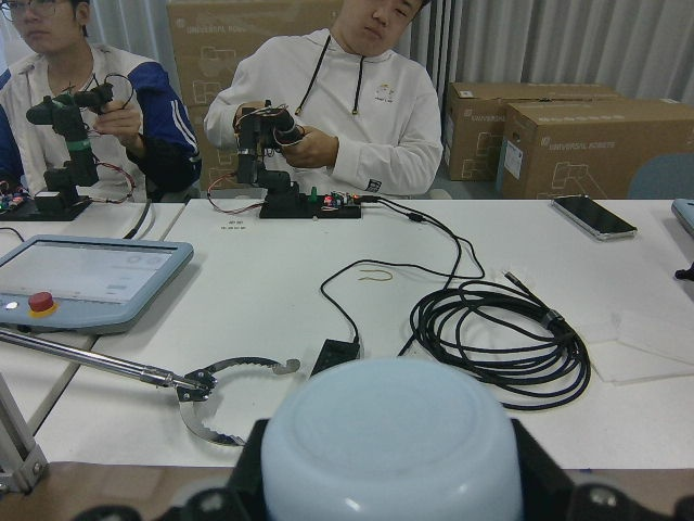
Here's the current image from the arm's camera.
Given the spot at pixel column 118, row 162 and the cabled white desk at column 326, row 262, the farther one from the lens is the spot at pixel column 118, row 162.
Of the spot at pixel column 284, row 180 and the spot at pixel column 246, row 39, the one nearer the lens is the spot at pixel column 284, row 180.
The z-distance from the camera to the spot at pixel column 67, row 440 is 21.1 inches.
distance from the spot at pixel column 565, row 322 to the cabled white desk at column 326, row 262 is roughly 14.7 inches
